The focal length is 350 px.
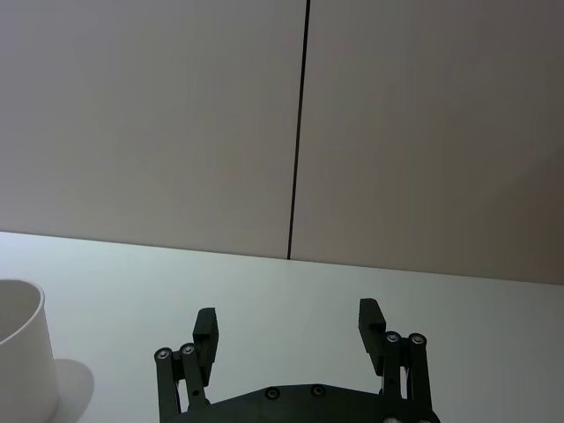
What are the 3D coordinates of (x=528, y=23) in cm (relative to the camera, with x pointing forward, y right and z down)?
(40.6, 28.9, -22.3)

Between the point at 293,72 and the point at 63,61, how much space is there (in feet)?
1.02

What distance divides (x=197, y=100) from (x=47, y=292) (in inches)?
13.00

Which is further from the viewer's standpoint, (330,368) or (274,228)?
(274,228)

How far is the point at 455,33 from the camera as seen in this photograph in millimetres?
417

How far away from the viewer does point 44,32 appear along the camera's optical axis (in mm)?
450

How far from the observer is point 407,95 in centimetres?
45.3

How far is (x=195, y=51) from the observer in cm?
44.9

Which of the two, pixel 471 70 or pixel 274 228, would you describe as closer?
pixel 471 70

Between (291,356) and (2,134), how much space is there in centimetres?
53.4

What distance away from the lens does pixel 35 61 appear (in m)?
0.47

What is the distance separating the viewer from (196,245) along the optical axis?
583mm

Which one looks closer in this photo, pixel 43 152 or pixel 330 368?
pixel 330 368

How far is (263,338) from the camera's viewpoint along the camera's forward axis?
0.43 meters

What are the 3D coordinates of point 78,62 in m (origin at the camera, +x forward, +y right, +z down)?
(0.464, -0.278, -0.203)

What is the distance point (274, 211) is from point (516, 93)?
1.194 feet

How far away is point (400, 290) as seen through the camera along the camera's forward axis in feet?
1.70
